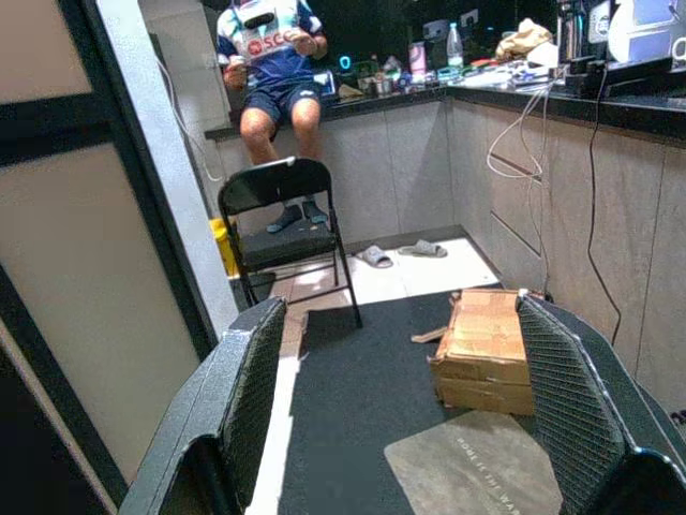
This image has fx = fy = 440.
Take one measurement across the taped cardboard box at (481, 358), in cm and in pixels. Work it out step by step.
Actual span ≈ 34.1 cm
Endpoints: (481, 290), (481, 409)
Span in the image = 409 - 290 = 119 px
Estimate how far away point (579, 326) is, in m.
0.088
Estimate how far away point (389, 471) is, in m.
1.043
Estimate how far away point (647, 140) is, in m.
0.750
